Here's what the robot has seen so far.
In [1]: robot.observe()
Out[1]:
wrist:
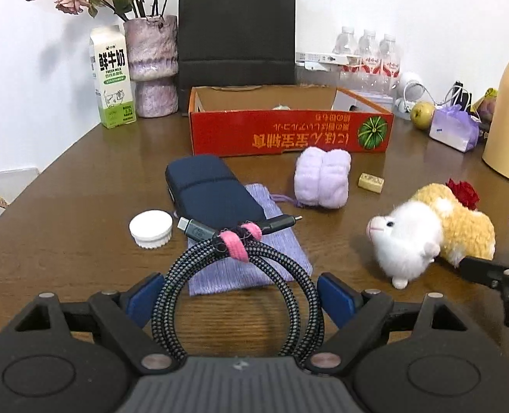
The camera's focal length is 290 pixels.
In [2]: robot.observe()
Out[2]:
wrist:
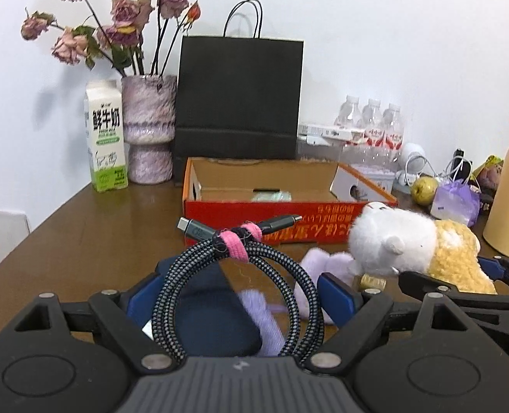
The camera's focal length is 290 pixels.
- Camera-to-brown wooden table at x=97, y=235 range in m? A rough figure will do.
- Approximately 0.39 m
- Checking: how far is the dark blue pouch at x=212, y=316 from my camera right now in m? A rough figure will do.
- Approximately 0.23 m
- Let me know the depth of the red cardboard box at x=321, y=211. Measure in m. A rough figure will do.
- Approximately 0.39 m
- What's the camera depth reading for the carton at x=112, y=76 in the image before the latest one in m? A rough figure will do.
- Approximately 0.52 m
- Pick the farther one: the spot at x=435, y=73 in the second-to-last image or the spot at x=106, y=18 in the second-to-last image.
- The spot at x=435, y=73 in the second-to-last image
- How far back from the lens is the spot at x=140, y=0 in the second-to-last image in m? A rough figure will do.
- Approximately 0.46 m
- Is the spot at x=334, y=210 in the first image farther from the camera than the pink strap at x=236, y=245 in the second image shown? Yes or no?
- Yes
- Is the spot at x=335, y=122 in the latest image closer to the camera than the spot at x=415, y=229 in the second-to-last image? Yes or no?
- No
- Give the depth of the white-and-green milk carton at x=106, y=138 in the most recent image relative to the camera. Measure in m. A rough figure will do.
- Approximately 0.52 m
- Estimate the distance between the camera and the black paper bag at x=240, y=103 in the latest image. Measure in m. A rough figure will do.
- Approximately 0.56 m
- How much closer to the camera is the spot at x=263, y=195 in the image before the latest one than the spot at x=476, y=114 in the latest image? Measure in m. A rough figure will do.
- 0.38 m
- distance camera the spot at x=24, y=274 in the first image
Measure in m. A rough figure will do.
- Approximately 0.21 m
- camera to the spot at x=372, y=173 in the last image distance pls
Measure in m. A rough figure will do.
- Approximately 0.60 m
